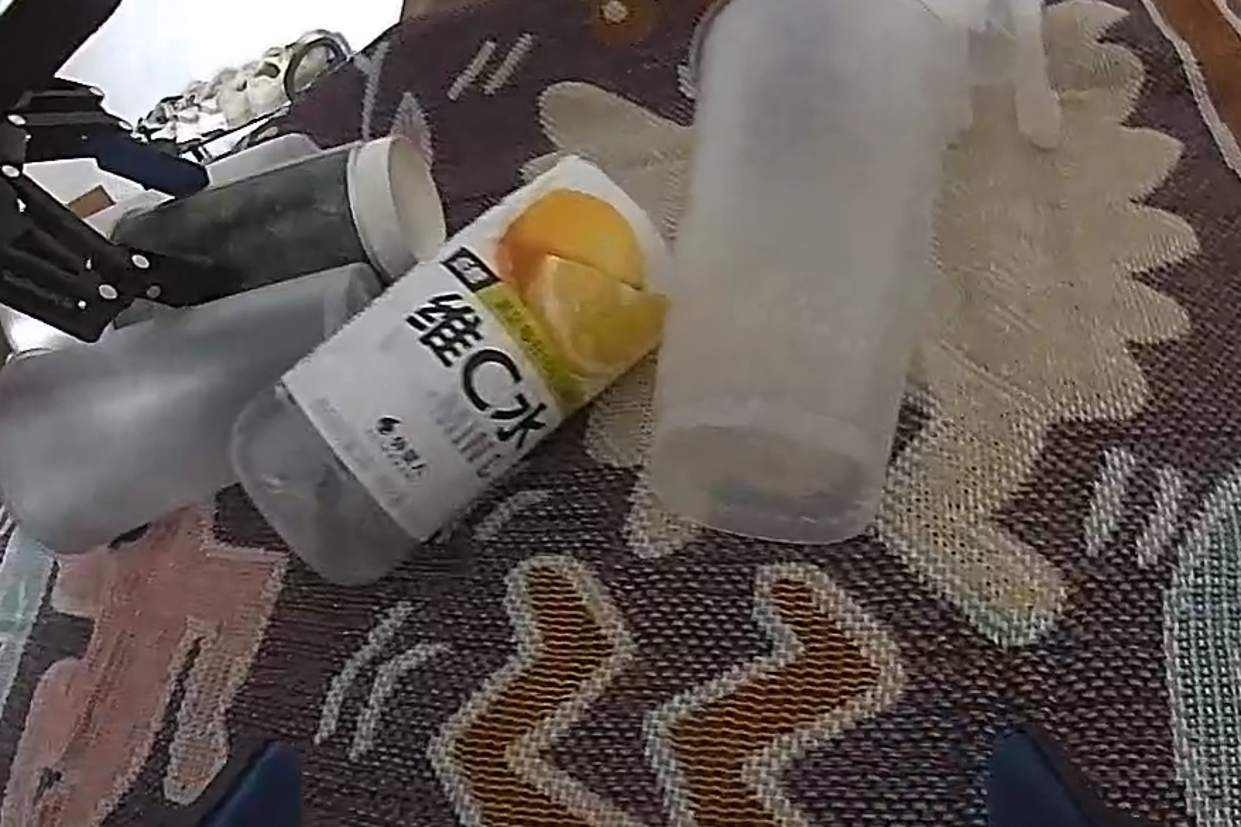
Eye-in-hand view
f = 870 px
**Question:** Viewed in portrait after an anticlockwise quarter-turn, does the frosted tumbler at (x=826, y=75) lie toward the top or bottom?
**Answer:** top

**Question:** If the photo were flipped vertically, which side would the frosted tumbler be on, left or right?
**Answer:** right

